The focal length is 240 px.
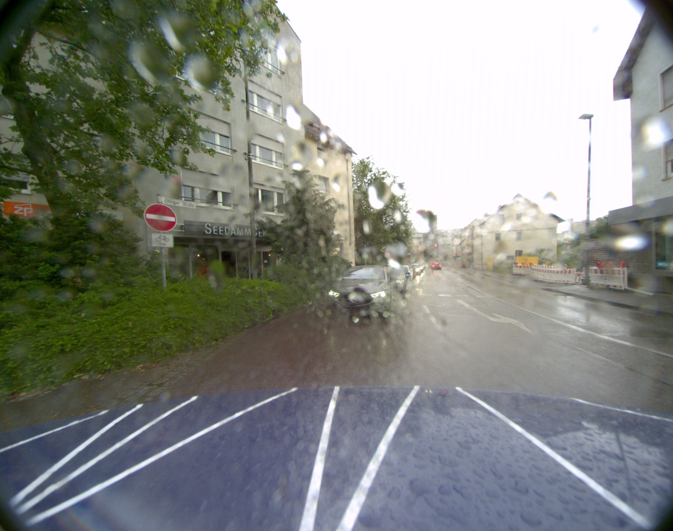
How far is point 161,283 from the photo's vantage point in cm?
586

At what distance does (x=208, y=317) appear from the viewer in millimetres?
5018

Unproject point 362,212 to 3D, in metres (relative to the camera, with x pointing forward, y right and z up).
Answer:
(26.15, 2.70, 6.15)

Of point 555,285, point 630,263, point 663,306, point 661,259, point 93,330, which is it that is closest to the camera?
point 93,330

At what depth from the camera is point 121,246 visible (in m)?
5.11

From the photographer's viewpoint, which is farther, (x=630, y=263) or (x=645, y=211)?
(x=630, y=263)

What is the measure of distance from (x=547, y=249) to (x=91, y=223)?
47381 millimetres

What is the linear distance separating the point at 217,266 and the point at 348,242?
428 inches

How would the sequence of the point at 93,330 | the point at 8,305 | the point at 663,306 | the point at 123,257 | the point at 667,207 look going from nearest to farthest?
1. the point at 93,330
2. the point at 8,305
3. the point at 123,257
4. the point at 663,306
5. the point at 667,207

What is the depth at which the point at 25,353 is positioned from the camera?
3.35 meters

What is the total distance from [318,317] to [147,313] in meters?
4.27

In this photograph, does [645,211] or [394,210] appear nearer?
[645,211]

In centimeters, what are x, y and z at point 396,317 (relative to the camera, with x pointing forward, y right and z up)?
(731, 181, -153)

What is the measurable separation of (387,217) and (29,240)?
32.9 metres

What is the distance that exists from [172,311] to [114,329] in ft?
2.89

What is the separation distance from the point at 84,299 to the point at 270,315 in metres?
3.65

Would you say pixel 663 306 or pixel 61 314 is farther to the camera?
pixel 663 306

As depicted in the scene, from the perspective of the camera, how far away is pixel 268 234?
33.3ft

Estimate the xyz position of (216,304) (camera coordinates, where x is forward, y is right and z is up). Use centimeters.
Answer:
(537, -276, -82)

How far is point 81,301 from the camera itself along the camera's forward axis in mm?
4368

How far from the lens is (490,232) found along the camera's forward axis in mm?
37794

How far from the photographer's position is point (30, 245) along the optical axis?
13.9 ft

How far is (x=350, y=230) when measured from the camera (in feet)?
69.0
